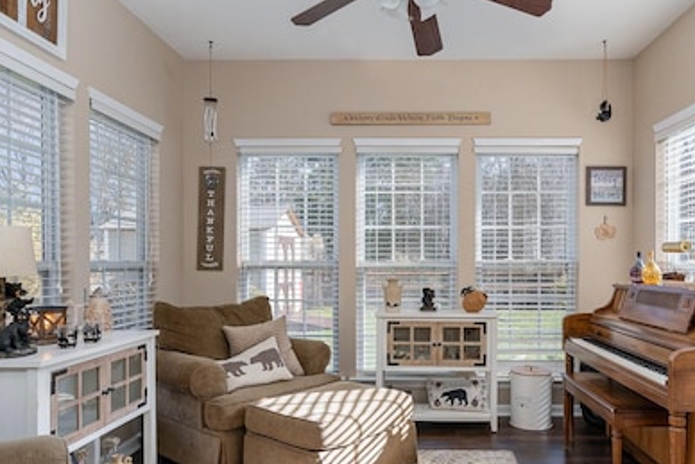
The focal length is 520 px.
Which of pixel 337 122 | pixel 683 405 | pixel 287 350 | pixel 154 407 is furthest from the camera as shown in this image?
pixel 337 122

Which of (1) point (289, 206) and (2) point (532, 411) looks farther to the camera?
(1) point (289, 206)

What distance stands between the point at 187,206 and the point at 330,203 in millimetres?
1144

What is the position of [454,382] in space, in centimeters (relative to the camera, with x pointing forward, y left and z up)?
(381, -81, -114)

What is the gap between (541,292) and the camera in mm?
4081

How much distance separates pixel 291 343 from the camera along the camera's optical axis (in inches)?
146

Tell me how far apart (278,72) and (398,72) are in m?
0.96

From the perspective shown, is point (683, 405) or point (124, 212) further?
point (124, 212)

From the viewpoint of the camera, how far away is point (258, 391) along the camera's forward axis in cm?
319

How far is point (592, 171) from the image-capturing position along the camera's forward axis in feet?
13.1

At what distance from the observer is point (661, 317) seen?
100 inches

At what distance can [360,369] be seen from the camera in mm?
4180

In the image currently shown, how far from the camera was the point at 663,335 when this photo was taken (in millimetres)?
2401

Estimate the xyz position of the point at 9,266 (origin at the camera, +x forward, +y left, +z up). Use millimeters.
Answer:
(2114, 1238, -135)

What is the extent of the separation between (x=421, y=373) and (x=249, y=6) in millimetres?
2779

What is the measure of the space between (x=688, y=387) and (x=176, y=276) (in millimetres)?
3577

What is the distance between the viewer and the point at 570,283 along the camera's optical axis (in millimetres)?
4049

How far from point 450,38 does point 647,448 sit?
2970 millimetres

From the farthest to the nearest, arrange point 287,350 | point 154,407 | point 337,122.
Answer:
point 337,122, point 287,350, point 154,407

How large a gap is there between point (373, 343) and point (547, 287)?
1.48 metres

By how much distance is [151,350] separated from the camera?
2.97 metres

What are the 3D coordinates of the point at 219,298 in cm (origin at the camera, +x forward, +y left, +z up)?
(434, 100, -54)

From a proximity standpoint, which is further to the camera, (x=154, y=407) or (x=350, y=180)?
(x=350, y=180)
